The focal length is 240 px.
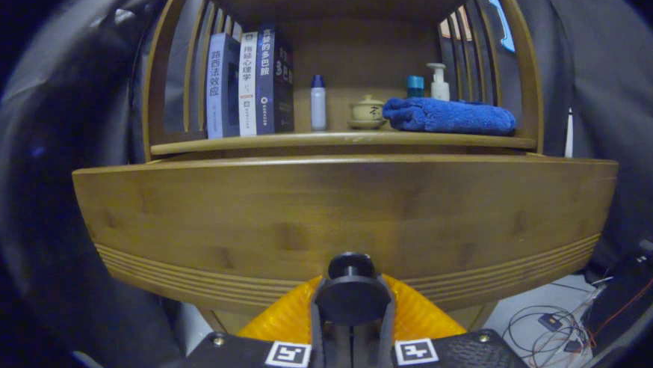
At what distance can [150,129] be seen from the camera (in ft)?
0.861

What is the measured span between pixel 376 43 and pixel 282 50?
25.6 cm

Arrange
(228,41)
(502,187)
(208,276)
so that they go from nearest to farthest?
1. (502,187)
2. (208,276)
3. (228,41)

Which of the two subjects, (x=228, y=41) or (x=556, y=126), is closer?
(x=228, y=41)

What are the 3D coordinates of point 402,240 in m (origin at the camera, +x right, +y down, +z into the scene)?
(0.044, 0.038, 0.135)

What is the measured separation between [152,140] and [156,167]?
0.194m

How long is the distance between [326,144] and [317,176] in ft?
0.520

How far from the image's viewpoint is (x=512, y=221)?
12.9cm

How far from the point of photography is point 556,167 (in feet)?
0.387

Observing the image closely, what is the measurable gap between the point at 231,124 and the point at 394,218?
41.8 cm

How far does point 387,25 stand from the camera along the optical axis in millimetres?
519

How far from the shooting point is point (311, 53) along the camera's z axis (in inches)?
21.65

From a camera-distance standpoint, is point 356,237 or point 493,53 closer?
point 356,237

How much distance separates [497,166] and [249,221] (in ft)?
0.507

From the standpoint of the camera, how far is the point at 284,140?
25.6 cm

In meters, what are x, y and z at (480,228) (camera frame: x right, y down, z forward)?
(0.097, 0.033, 0.131)

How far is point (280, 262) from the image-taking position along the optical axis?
0.143m

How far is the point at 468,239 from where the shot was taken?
0.133 m

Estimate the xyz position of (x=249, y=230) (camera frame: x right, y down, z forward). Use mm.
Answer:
(-47, 31, 139)

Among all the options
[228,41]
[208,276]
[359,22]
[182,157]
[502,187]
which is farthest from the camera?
[359,22]

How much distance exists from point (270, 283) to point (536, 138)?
369mm

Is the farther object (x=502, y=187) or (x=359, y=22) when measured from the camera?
(x=359, y=22)

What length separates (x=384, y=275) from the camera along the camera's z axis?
0.452 ft
